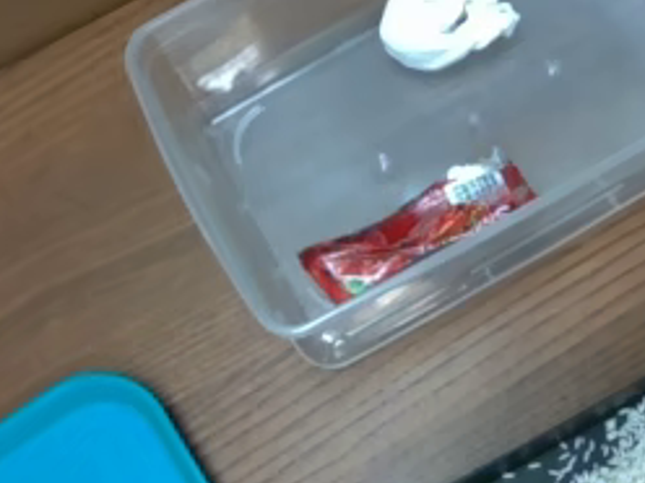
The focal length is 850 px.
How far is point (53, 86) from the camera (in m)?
0.548
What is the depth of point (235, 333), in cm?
50.0
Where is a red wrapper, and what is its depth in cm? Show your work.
Location: (485, 188)
Endpoints: (315, 280), (518, 170)
Apparent span = sqrt((518 - 315)**2 + (280 - 170)**2) = 231 px
Actual span ~ 13.5 cm
Depth = focal length * actual span / apparent span = 850 * 13.5 / 231 = 49.7 cm
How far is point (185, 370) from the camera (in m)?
0.497
